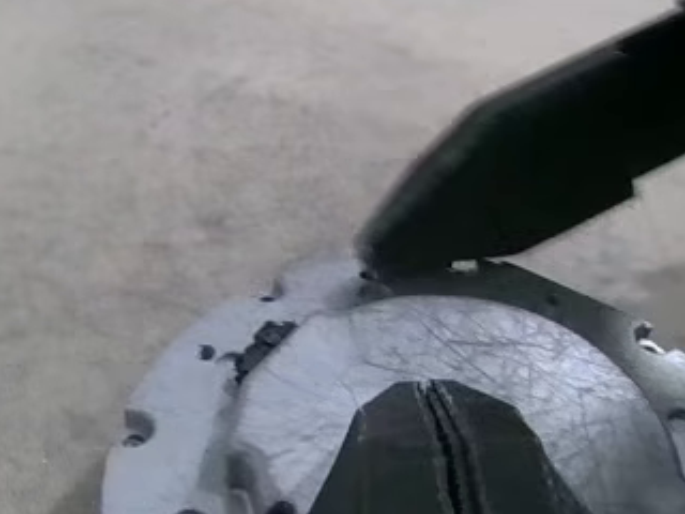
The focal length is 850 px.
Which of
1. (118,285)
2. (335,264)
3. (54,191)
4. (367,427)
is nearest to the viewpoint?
(367,427)

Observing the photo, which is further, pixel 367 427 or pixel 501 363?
pixel 501 363

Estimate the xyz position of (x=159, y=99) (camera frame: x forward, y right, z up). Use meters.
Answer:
(0.224, -0.047, 0.040)

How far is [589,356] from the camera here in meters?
0.118

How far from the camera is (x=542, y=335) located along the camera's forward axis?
0.395 ft

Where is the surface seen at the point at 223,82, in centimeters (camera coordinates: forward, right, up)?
(23.3, -3.2, 4.6)

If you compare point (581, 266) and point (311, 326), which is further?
point (581, 266)

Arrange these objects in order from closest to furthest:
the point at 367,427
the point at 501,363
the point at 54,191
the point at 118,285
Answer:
the point at 367,427 < the point at 501,363 < the point at 118,285 < the point at 54,191

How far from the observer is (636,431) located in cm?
10.8

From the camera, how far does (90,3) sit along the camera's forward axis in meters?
0.262

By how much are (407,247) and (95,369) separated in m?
0.062

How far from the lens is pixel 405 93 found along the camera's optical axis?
234 millimetres

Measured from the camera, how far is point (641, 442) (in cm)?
10.7

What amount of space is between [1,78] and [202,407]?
0.494 ft

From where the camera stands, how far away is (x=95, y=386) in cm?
15.2

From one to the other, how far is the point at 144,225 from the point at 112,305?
25mm

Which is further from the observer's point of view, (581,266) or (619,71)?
(581,266)

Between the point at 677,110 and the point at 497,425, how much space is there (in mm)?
94

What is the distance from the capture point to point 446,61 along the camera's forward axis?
248 mm

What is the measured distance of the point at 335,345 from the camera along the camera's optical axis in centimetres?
11.8

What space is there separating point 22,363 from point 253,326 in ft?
0.183

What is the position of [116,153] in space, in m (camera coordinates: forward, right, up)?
(0.206, -0.054, 0.024)

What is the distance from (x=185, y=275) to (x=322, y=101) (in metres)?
0.074
